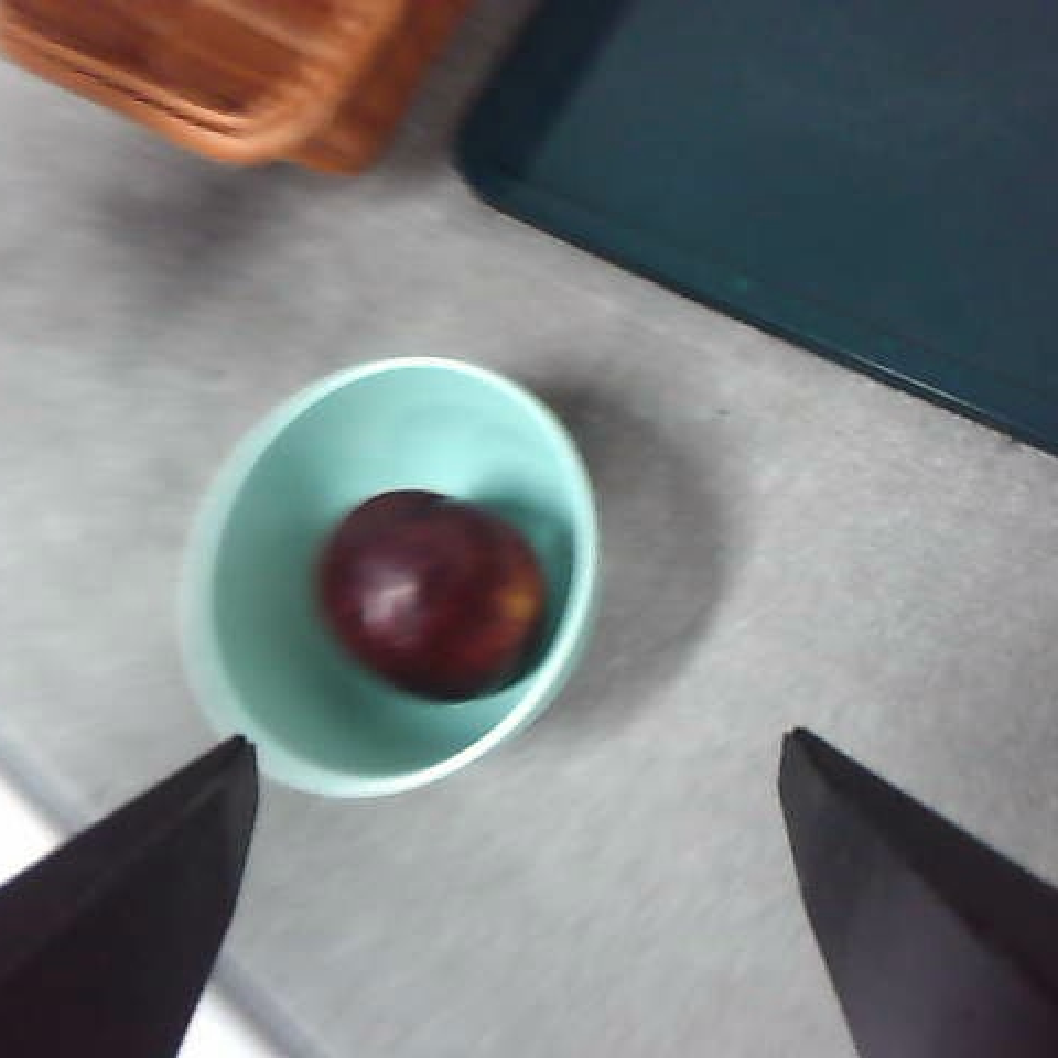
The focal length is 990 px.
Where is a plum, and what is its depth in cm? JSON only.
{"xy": [435, 596], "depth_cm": 25.9}
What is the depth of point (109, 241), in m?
0.425
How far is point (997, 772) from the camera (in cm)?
25.3
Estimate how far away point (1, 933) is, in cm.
7.9
